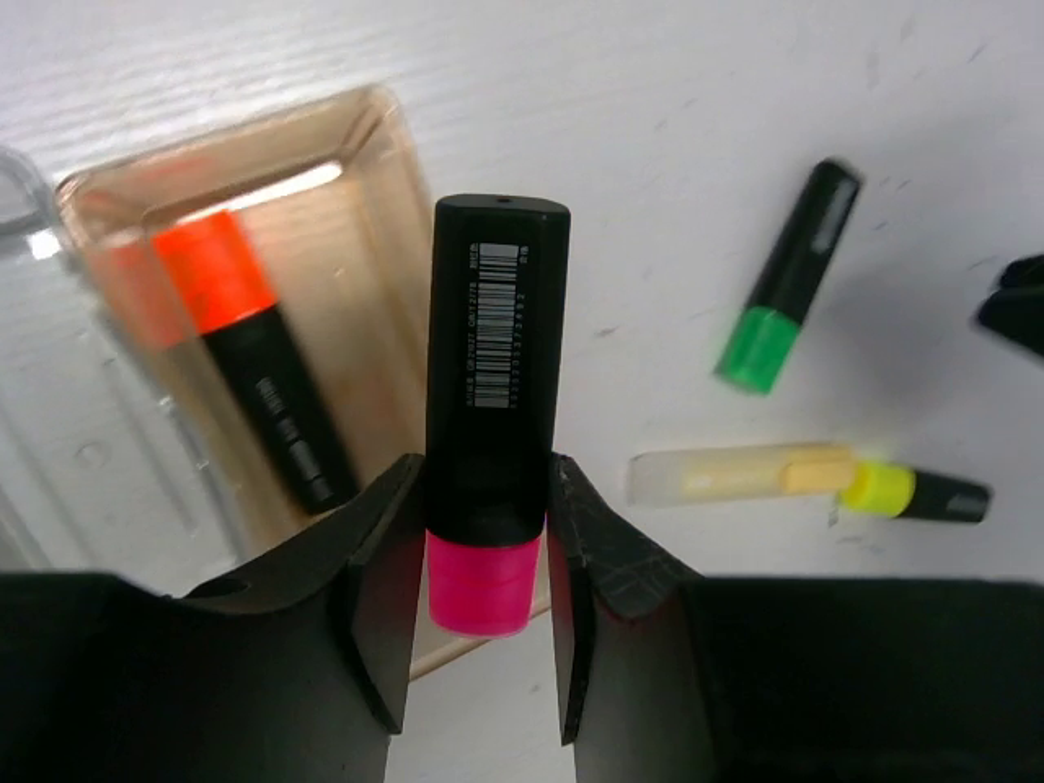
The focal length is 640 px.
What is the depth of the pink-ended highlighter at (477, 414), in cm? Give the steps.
True size: about 2.5 cm
Endpoints: (427, 411), (554, 421)
Size in the image = sqrt((554 - 427)^2 + (421 - 411)^2) = 127 px
Distance = focal length * true size / size in the image = 640 * 2.5 / 127 = 12.6 cm
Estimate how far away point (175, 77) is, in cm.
19.6
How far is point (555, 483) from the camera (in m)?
0.125
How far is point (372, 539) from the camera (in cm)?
9.3
